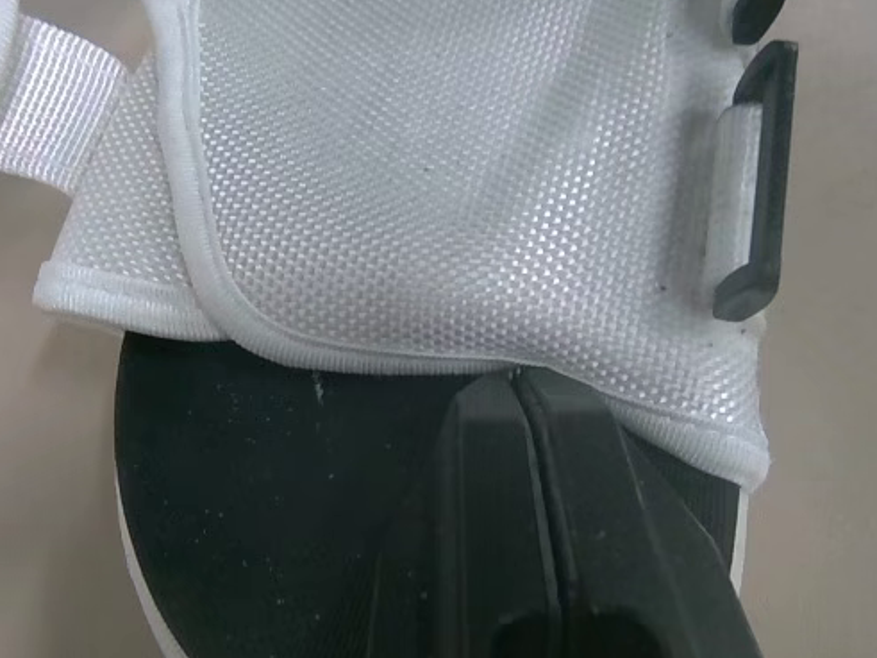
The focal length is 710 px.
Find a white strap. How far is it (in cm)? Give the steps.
Pixel: (49, 120)
Edge pixels: (18, 175), (78, 37)
Size in pixels = √((78 - 18)² + (175 - 37)²) = 150 px
Physical size ≈ 2.5 cm
Depth = focal length × physical size / size in pixels = 710 × 2.5 / 150 = 11.8 cm
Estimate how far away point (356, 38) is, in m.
0.112
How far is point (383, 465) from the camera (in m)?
0.092
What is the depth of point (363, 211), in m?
0.097
